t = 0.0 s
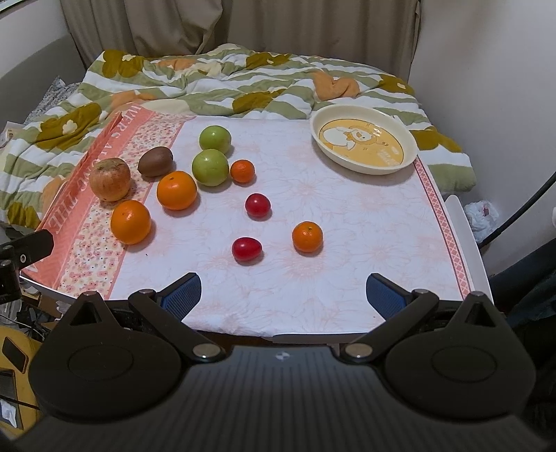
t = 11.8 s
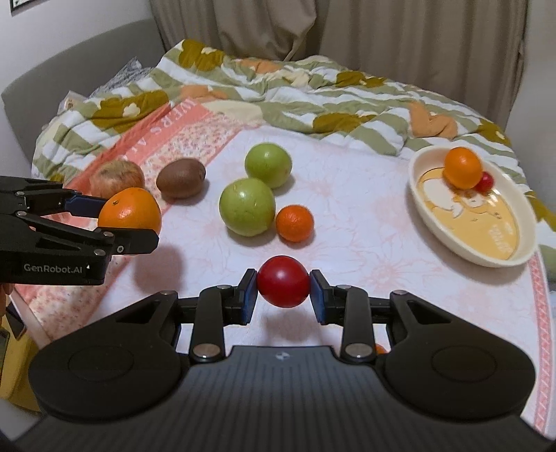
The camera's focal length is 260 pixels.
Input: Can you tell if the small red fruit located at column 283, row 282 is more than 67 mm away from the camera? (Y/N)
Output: Y
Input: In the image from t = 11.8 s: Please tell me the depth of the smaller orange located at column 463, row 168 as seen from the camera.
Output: 268 mm
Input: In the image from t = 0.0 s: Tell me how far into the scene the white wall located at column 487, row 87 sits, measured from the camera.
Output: 650 mm
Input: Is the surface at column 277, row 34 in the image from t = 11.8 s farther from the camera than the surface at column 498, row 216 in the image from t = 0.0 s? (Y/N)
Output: Y
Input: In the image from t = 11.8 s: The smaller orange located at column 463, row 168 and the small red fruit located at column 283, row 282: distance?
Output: 284 mm
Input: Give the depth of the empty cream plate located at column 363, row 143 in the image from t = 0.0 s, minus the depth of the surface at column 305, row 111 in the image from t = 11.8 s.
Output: -344 mm
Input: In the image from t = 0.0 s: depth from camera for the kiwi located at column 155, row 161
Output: 375 mm
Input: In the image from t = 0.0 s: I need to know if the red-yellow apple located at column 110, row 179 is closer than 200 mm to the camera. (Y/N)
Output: N
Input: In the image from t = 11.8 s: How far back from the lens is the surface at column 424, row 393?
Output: 38 mm
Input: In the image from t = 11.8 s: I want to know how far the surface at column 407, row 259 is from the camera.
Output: 235 mm
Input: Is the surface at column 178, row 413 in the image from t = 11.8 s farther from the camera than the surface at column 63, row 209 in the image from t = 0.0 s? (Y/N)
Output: N
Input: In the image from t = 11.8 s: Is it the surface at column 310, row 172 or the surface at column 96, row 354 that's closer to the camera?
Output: the surface at column 96, row 354
